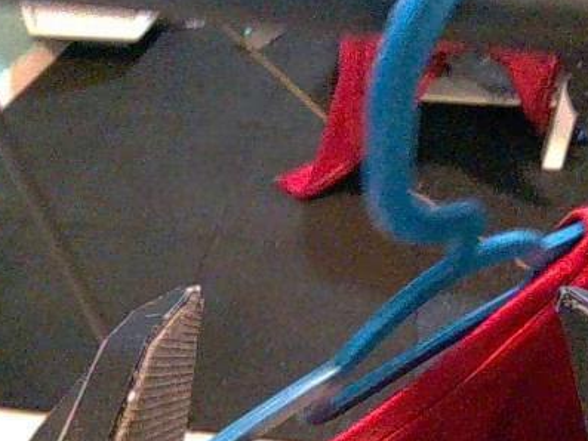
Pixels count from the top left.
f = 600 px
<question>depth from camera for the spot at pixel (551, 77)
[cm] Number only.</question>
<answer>105.7</answer>
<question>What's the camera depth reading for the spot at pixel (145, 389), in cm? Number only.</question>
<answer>8.1</answer>
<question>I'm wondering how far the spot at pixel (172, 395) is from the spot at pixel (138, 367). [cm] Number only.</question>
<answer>0.9</answer>
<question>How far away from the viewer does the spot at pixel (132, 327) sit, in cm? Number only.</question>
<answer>8.8</answer>
